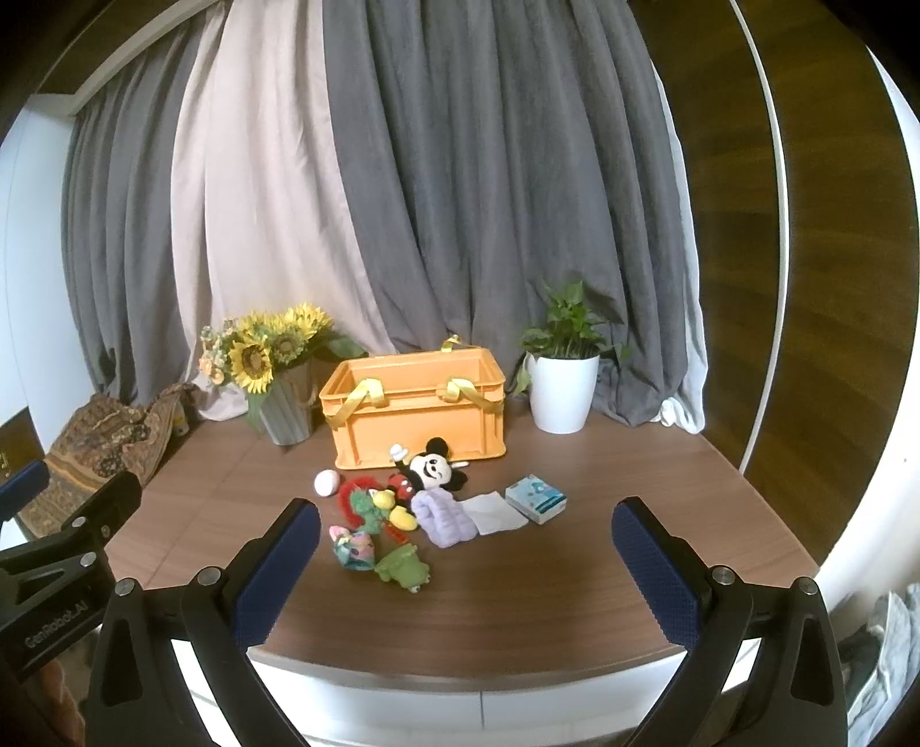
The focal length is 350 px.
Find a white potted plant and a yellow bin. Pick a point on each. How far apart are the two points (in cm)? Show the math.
White potted plant: at (563, 351), depth ≈ 60.6 cm
Yellow bin: at (413, 397), depth ≈ 52.4 cm
Gap across the image ≈ 26.3 cm
Depth gap = 60.6 - 52.4 = 8.2 cm
Straight-line distance = √(gap across the image² + depth gap²) = √(26.3² + 8.2²) = 27.5 cm
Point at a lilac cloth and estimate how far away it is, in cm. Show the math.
Position in the image: (442, 517)
Edges: (420, 490), (460, 541)
Size in the image = √((460 - 420)² + (541 - 490)²) = 65 px
True size ≈ 7.9 cm
Depth = focal length · true size / size in the image = 350 · 7.9 / 65 = 42.5 cm
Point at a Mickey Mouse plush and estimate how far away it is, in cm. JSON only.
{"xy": [429, 468], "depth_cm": 48.7}
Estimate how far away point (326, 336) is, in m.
0.702
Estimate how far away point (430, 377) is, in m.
0.683
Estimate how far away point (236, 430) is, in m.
0.704
